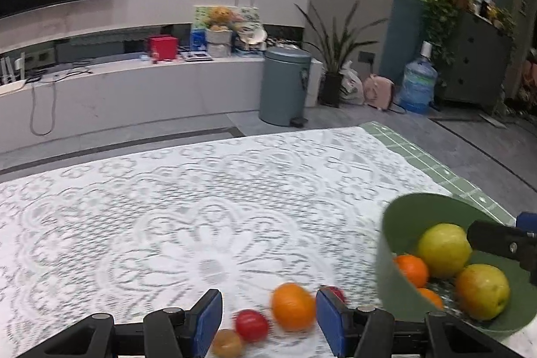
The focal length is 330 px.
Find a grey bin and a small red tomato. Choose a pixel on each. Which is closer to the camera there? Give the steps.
Grey bin: at (287, 66), depth ≈ 152.3 cm
Small red tomato: at (250, 324), depth ≈ 26.6 cm
Compare the depths: 26.6 < 152.3
Answer: small red tomato
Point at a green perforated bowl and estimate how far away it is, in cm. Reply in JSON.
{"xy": [409, 215], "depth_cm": 35.0}
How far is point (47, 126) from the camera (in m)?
1.326
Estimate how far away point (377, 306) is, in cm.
32.5
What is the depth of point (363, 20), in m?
2.009
